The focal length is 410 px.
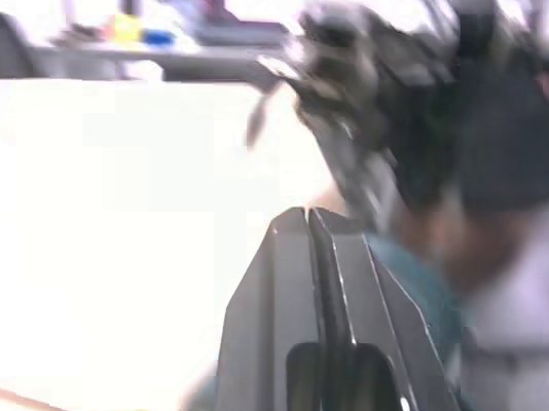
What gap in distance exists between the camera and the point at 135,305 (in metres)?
0.250

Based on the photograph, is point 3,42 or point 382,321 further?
point 3,42

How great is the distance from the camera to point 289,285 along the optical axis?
0.067 metres

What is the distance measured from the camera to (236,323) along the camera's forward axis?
64 mm

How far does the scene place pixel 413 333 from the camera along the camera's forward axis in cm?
6.3

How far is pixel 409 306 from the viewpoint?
67 mm

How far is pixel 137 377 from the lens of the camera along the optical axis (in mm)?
203

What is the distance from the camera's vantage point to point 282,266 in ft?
0.232

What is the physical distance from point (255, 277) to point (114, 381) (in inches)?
6.55

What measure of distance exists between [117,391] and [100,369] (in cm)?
1.8

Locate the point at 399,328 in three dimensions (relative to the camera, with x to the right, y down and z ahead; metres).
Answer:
(0.019, 0.019, 0.063)

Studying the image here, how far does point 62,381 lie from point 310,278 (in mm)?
187

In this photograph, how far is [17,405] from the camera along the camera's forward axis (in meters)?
0.188

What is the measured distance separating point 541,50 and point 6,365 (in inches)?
15.75

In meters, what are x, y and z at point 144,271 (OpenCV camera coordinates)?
(-0.089, 0.045, 0.280)

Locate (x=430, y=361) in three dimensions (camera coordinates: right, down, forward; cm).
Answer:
(2.4, 2.4, 6.1)

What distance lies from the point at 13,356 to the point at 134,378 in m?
0.065

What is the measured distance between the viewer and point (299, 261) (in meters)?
0.071
